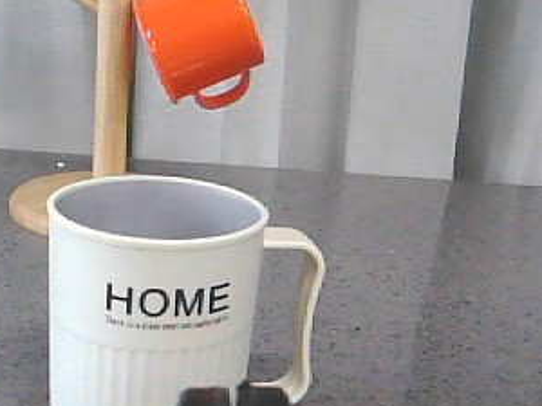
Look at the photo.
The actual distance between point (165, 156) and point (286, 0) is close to 16 centimetres.
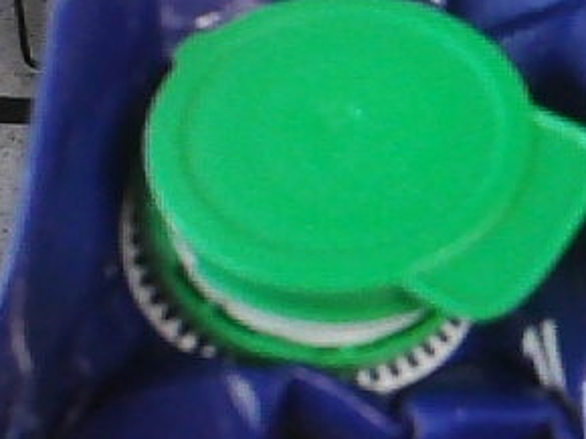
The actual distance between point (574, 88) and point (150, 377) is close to 4 centimetres.
